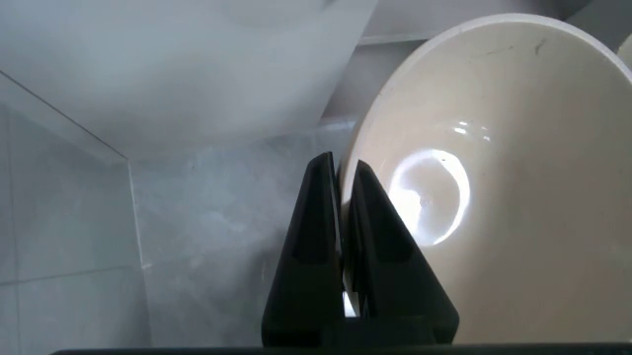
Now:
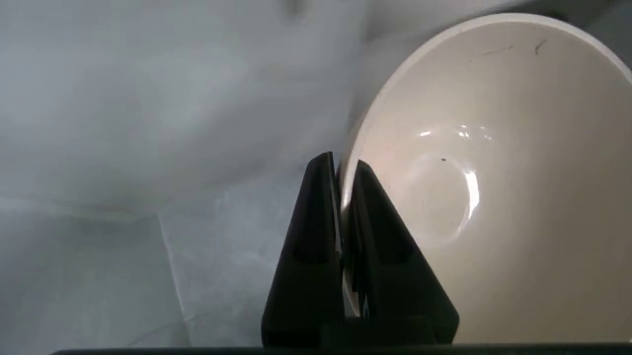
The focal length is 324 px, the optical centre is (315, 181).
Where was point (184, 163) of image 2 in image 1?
[185, 111]
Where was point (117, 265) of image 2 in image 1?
[96, 200]
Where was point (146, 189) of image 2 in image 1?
[140, 132]
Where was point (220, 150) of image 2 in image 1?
[220, 106]
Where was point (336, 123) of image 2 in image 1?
[316, 104]
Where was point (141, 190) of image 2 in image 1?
[136, 131]
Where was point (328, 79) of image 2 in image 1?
[327, 62]
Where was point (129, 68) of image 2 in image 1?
[203, 14]
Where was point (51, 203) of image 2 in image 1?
[57, 124]
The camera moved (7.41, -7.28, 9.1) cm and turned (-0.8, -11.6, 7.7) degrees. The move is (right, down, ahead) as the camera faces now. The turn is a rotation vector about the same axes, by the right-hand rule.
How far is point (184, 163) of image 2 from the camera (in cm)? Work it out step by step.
Match in image 1: (185, 111)
Lens distortion: small
Without the rotation = (185, 111) rotated by (0.8, 11.6, -7.7) degrees = (248, 123)
Disparity in x = 248 - 184 = 64 px
Pixels from centre = 248 - 315 = -67 px
Depth = (focal length * move right - pixels from centre * move ahead) / disparity = (324 * 7.41 - (-67) * 9.1) / 64 = (2400.84 - (-609.7)) / 64 = 3010.54 / 64 = 47.0 cm
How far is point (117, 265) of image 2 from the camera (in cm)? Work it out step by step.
Match in image 1: (96, 200)
Lens distortion: small
Without the rotation = (96, 200) rotated by (0.8, 11.6, -7.7) degrees = (185, 216)
Disparity in x = 185 - 117 = 68 px
Pixels from centre = 185 - 315 = -130 px
Depth = (focal length * move right - pixels from centre * move ahead) / disparity = (324 * 7.41 - (-130) * 9.1) / 68 = (2400.84 - (-1183)) / 68 = 3583.84 / 68 = 52.7 cm
